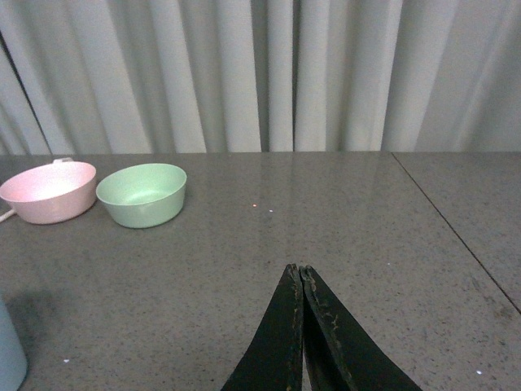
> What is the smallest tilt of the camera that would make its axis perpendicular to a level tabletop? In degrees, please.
59 deg.
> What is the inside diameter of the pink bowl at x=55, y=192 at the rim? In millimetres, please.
111 mm.
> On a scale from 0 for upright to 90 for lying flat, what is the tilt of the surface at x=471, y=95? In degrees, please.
4 deg.
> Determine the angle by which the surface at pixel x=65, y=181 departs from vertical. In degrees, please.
32 deg.
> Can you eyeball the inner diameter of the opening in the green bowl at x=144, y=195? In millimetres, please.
115 mm.
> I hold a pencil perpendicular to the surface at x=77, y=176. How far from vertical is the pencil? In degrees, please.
56 deg.
